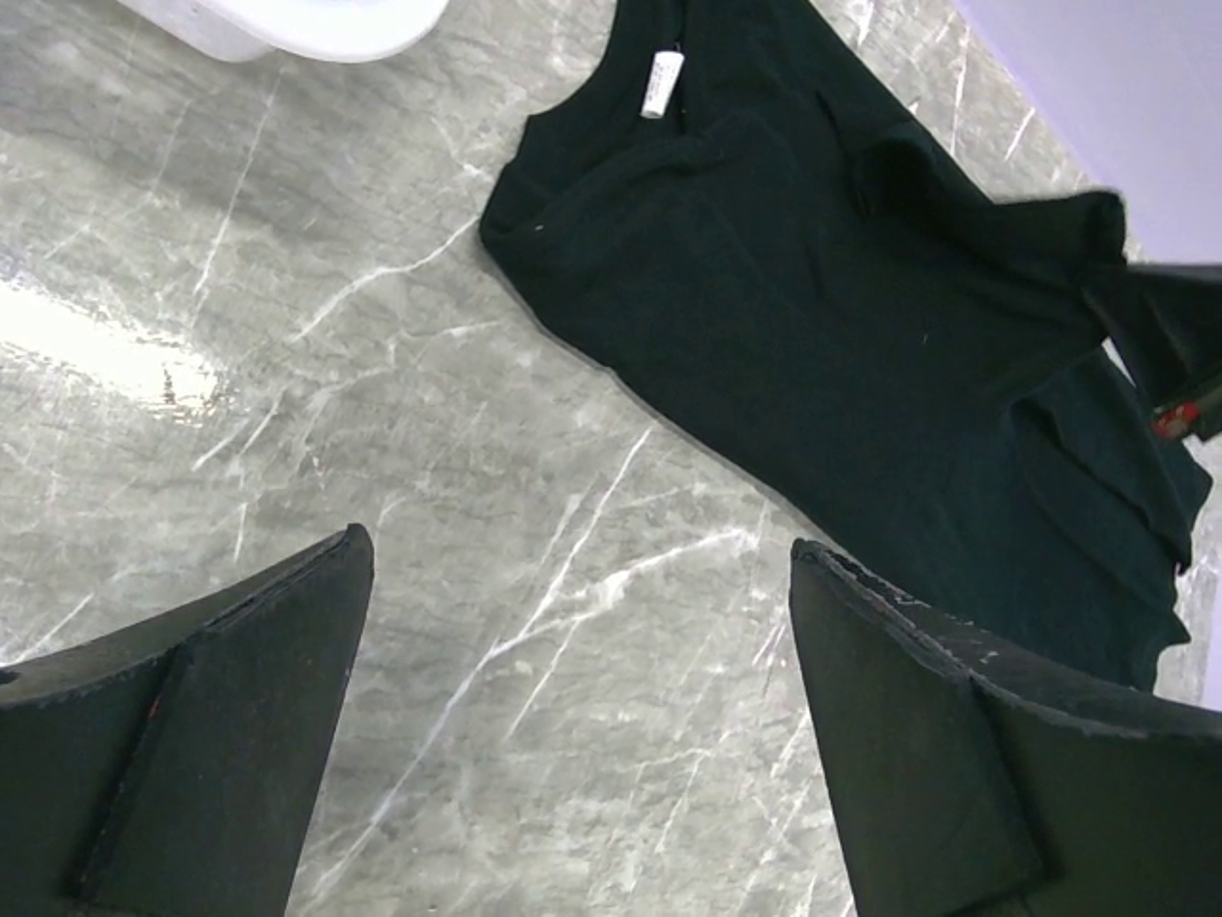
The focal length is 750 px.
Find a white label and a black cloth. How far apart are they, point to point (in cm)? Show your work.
White label: pixel (669, 62), depth ~ 34.2 cm
Black cloth: pixel (770, 253), depth ~ 38.9 cm
Gap in the image plane ~ 9.4 cm
Depth gap = 38.9 - 34.2 = 4.7 cm
Total distance = sqrt(gap in the image plane**2 + depth gap**2) = sqrt(9.4**2 + 4.7**2) = 10.5 cm
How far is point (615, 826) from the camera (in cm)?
34.2
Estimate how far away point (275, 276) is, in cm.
26.4
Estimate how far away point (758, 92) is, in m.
0.383
